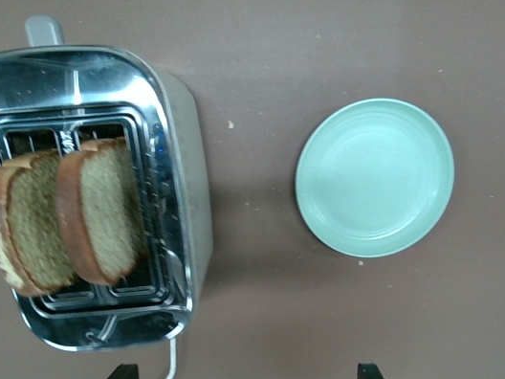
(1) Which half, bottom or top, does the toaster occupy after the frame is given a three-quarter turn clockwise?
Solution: bottom
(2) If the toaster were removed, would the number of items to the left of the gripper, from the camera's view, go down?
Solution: yes
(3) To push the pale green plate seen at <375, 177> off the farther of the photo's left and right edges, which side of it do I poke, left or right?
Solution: right
